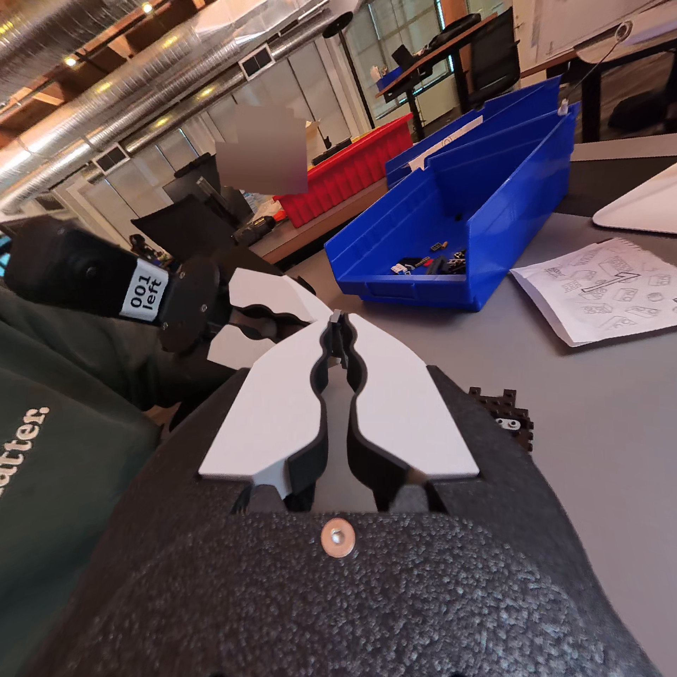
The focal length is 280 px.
Tell me how far into the scene the spot at 674,503 sits, measured from the camera.
The depth is 137 millimeters.
Does the camera see the spot at 105,476 from a shorter distance than the spot at 664,89? (yes/no)
yes
Is the spot at 419,87 in excess of 3000 millimeters from the lens? (yes/no)
yes
In this picture, how far from the camera is the spot at 515,446?
Roughly 70 millimeters from the viewpoint.
Which of these is closer to the viewer: the spot at 43,345 or the spot at 300,511?
That would be the spot at 300,511.
Straight-line distance, the spot at 419,87 to the spot at 515,446?
Roughly 6251 millimeters in a straight line.
